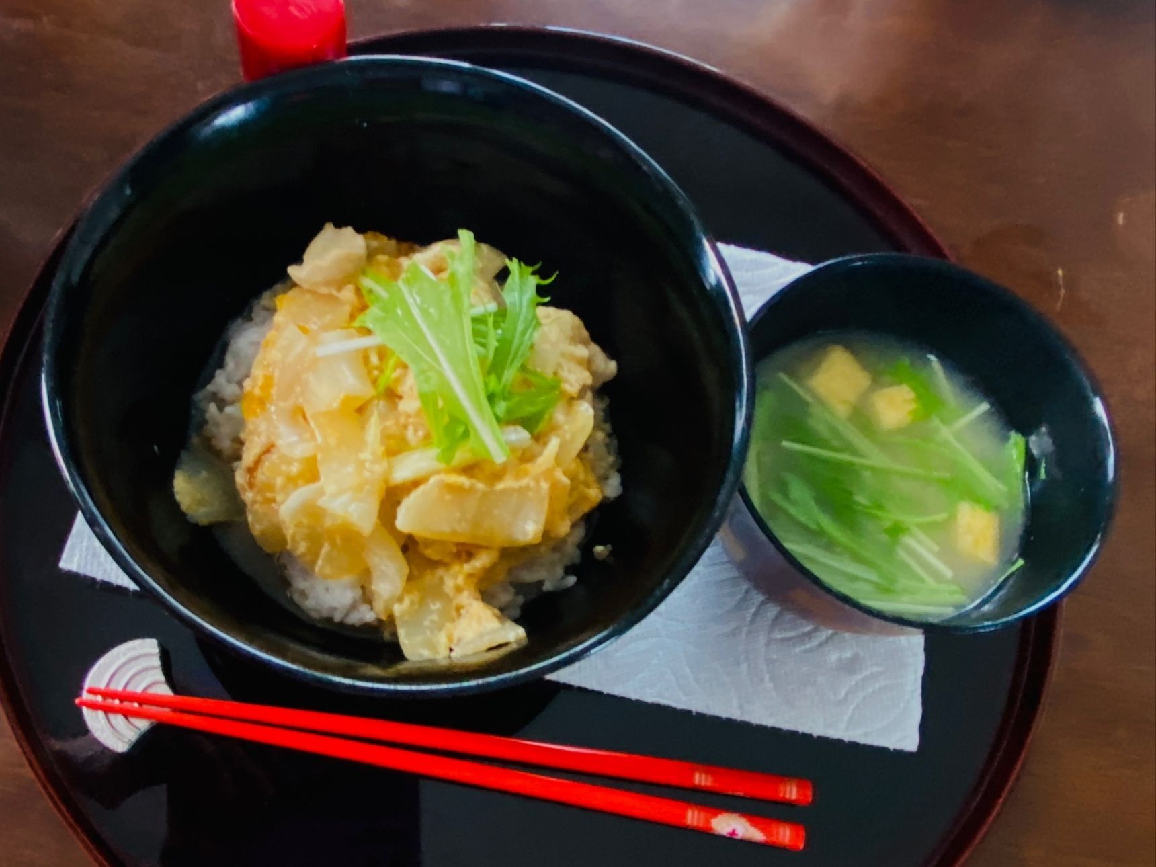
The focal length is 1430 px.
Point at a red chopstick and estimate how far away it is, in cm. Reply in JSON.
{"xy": [499, 751], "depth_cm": 41.0}
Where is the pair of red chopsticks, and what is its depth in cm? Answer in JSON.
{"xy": [481, 773], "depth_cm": 40.7}
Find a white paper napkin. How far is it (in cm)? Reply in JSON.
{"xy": [725, 631], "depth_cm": 42.4}
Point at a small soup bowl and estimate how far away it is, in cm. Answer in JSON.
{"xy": [1003, 378], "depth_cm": 44.4}
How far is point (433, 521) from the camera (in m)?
0.389
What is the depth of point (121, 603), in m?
0.416
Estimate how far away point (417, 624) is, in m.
0.394
